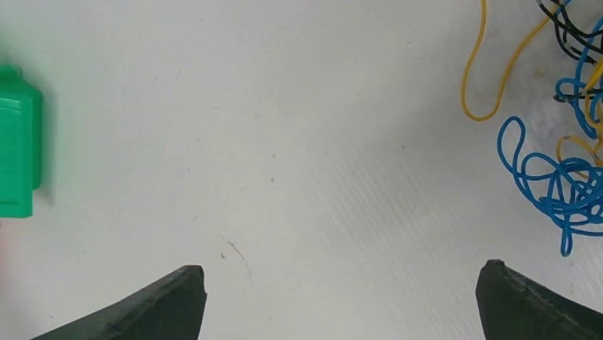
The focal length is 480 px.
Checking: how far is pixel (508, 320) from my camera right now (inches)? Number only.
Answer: 4.5
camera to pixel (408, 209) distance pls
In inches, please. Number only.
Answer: 11.0
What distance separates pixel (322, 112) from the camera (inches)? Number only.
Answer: 11.7
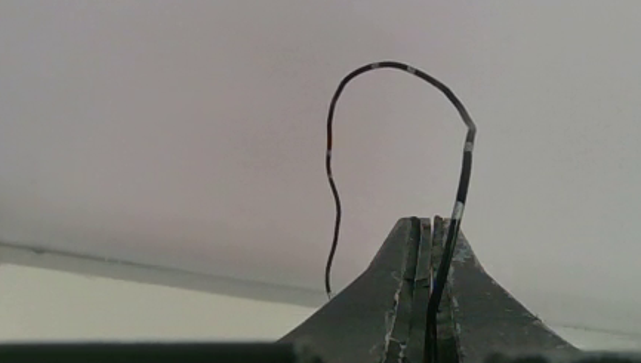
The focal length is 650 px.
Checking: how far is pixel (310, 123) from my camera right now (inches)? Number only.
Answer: 14.4
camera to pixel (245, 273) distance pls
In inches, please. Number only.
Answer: 18.8
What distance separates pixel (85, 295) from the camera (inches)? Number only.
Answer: 18.4
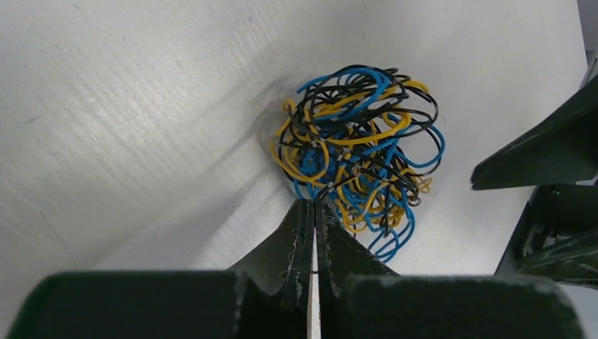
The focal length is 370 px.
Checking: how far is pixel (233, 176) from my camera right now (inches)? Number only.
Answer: 6.4
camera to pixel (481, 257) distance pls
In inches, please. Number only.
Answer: 12.5
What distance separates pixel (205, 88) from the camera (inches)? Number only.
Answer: 6.0
